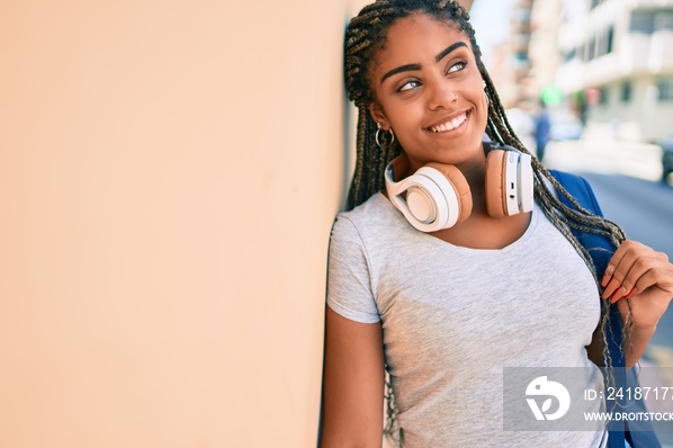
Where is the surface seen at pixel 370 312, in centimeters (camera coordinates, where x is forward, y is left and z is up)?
(147, -8, -21)

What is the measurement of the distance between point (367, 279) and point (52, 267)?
1015 mm

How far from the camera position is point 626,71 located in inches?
1264

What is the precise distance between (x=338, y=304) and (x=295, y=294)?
0.26 meters

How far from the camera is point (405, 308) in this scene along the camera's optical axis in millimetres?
1448

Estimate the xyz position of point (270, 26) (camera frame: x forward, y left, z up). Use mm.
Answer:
(1005, 107, 321)

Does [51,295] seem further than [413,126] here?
No

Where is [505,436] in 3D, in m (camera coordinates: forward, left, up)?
(1.49, -0.41, -0.52)

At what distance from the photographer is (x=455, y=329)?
1452mm

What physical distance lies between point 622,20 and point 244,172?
35777 millimetres

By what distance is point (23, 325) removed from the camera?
1.56 ft

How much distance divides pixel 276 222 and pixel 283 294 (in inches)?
5.9

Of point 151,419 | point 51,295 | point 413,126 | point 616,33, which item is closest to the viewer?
point 51,295

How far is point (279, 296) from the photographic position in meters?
1.12

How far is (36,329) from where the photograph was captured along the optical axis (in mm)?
487

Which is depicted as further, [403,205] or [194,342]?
[403,205]

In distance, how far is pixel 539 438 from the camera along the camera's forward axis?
1508 millimetres

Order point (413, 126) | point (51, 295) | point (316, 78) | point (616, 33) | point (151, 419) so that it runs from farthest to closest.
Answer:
point (616, 33)
point (413, 126)
point (316, 78)
point (151, 419)
point (51, 295)

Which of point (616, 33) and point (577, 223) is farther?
point (616, 33)

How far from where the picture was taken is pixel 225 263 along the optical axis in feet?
2.81

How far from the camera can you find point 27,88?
1.54 feet

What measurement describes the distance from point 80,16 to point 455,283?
1.13 meters

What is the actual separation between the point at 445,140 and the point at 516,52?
261ft
